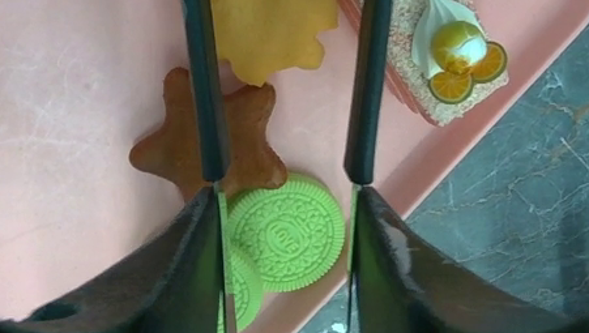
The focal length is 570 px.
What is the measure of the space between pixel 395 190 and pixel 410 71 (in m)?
0.060

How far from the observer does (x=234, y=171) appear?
179 millimetres

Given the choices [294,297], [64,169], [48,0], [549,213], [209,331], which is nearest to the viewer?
[209,331]

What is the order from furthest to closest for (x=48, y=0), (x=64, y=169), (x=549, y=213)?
1. (x=549, y=213)
2. (x=64, y=169)
3. (x=48, y=0)

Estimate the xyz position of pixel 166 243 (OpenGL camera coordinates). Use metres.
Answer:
(-0.024, -0.014, -0.105)

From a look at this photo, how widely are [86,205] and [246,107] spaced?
0.063m

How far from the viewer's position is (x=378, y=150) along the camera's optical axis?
0.201 metres

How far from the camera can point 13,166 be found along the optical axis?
17.6cm

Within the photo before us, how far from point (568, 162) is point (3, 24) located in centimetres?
20.9

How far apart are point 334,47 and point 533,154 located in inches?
3.77

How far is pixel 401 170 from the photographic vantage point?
0.205m

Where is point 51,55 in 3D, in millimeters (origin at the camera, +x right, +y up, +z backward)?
(-72, 33, -165)

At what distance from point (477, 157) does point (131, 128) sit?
0.127 meters

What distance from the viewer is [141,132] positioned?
0.180m

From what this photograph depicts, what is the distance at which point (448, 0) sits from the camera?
0.149 meters

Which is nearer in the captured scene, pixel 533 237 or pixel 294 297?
pixel 294 297

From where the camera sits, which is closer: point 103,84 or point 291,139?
point 103,84

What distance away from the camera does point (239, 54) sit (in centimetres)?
16.2

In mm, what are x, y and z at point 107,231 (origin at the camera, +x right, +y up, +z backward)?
(-63, -22, -192)

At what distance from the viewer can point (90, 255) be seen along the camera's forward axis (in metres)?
0.195

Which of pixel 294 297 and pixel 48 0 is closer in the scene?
pixel 48 0

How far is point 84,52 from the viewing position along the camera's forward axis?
6.57 inches
